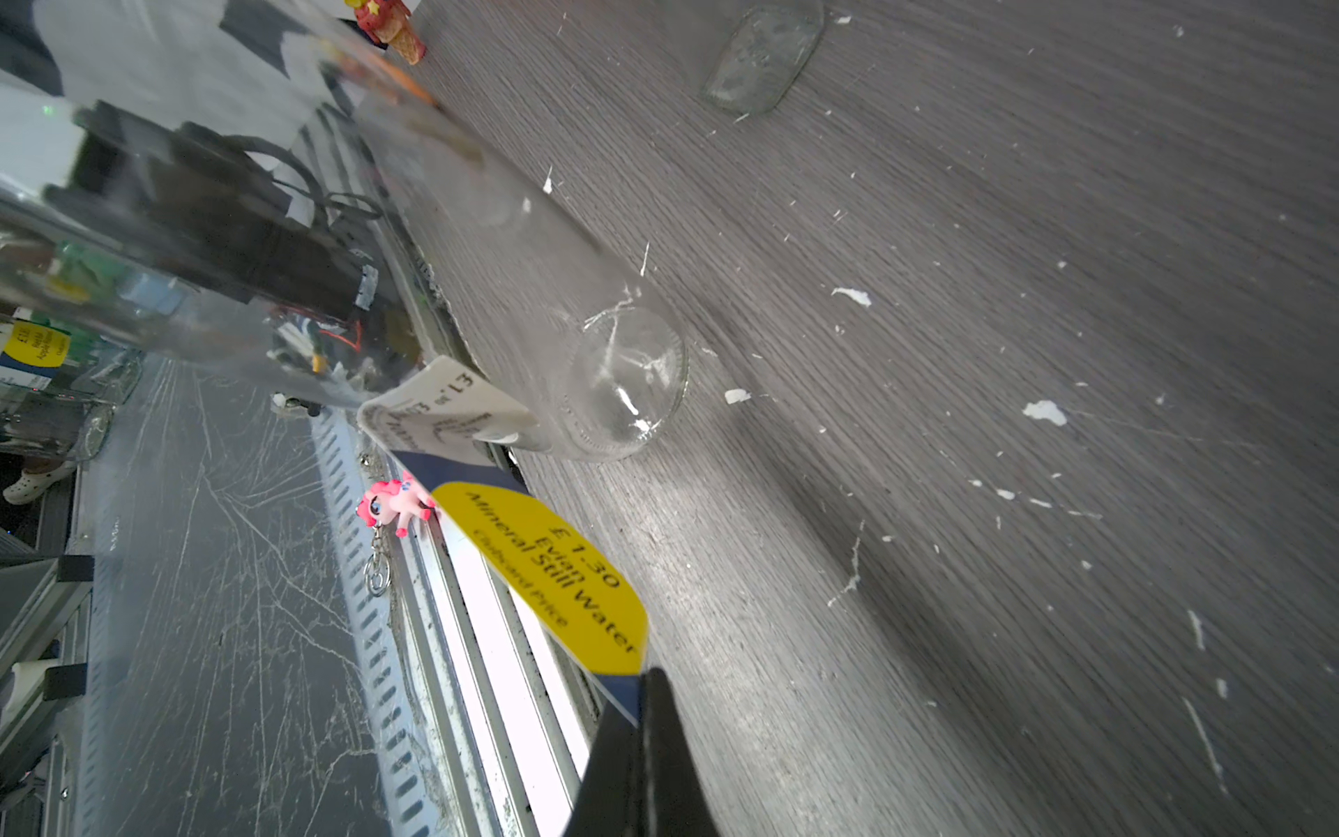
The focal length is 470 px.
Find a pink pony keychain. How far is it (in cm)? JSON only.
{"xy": [397, 501], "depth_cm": 27.6}
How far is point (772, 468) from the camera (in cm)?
19.1
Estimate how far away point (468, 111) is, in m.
0.363
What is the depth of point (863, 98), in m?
0.208
